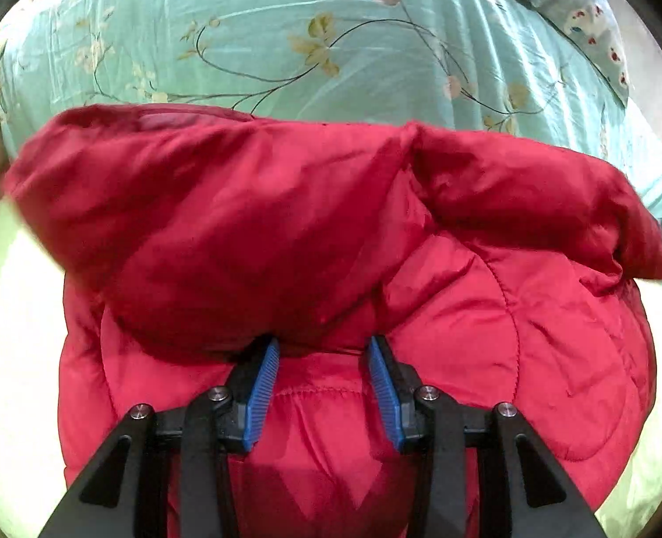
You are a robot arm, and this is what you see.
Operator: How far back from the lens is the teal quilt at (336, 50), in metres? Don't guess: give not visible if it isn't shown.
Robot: 0.181 meters
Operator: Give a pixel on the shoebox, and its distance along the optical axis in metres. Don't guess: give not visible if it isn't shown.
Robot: not visible
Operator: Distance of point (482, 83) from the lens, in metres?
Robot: 0.207 meters
